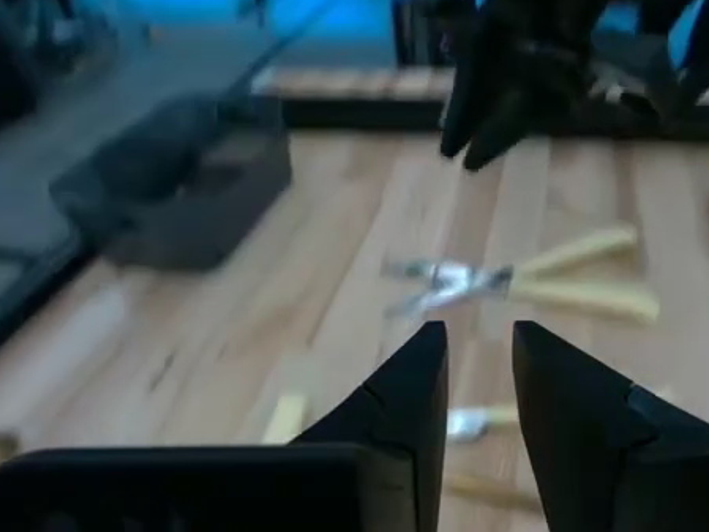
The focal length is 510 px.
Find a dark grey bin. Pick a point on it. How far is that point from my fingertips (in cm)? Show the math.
Where the fingertips would meet: at (480, 345), depth: about 11.0 cm
Dark grey bin: at (141, 218), depth: about 40.1 cm
Forward = object depth - fingertip depth = 40.1 - 11.0 = 29.1 cm
Right of the fingertips: about -24.0 cm
Down from the fingertips: about -4.8 cm
Straight-line distance = sqrt(forward^2 + right^2 + down^2) = sqrt(29.1^2 + (-24.0)^2 + (-4.8)^2) = 38.0 cm
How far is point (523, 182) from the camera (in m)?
0.508
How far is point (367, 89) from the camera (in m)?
0.686
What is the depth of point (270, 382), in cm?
35.1
